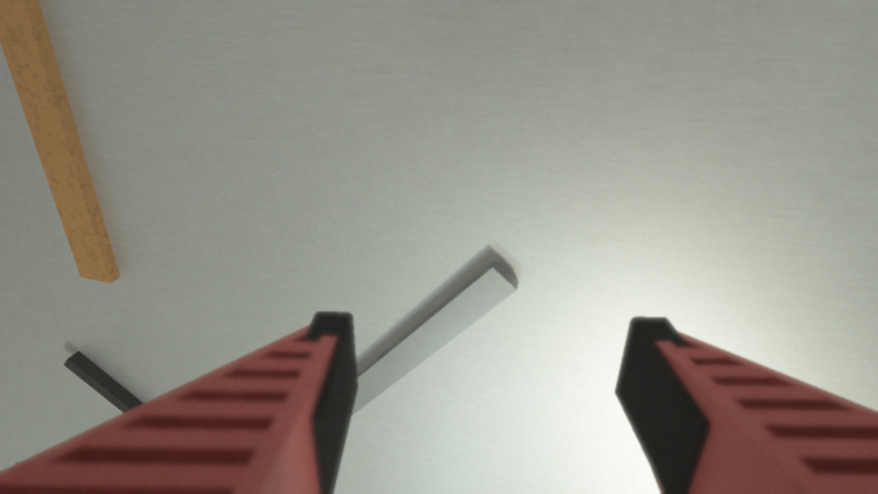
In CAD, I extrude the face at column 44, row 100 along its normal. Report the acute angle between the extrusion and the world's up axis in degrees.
~0 degrees.

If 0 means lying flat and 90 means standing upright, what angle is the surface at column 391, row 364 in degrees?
~0 degrees.

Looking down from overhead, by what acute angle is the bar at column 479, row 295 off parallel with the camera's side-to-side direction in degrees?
~49 degrees.

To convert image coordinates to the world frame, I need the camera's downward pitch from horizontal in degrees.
~60 degrees.

